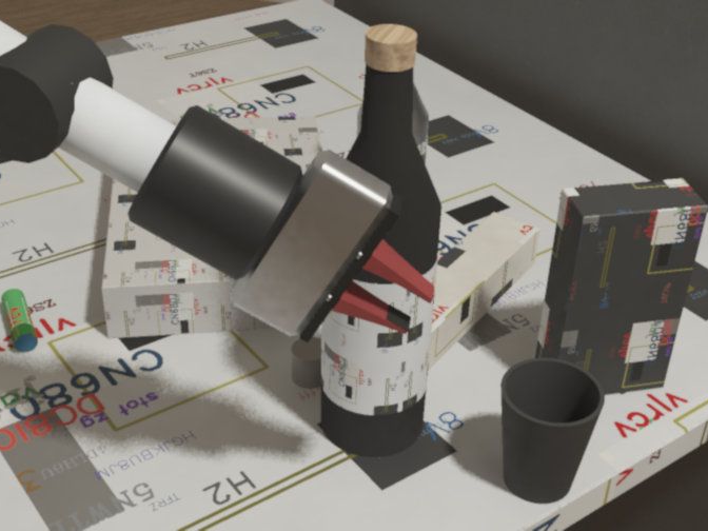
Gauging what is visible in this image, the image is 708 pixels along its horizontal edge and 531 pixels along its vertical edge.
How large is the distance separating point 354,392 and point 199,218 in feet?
0.713

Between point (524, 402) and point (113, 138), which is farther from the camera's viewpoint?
point (524, 402)

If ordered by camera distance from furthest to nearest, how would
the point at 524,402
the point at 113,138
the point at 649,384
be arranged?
the point at 649,384, the point at 524,402, the point at 113,138

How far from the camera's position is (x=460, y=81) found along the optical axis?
1288 millimetres

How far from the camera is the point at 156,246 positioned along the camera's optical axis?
873mm

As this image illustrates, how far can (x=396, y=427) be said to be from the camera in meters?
0.736

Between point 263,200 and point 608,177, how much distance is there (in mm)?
635

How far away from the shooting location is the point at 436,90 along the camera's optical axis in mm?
1265

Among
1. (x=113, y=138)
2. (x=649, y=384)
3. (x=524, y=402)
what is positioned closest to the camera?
(x=113, y=138)

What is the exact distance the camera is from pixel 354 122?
3.890 feet

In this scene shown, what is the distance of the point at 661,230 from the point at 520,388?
0.486ft

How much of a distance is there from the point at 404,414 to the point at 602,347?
163 mm

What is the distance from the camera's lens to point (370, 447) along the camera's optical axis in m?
0.742

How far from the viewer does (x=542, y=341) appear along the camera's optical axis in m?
0.806

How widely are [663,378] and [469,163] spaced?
1.243 feet

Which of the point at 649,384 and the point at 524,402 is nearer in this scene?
the point at 524,402

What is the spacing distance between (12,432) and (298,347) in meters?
0.214

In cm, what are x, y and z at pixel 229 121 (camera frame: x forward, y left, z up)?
(106.5, 12.5, 14.5)

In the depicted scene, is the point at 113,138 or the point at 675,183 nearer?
the point at 113,138

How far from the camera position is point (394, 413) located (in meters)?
0.728

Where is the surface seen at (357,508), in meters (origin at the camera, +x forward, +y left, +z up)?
(0.707, -0.003, -0.163)

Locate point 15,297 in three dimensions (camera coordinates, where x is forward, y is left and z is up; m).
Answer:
(0.864, 0.274, -0.026)

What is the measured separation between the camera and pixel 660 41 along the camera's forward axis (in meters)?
1.079
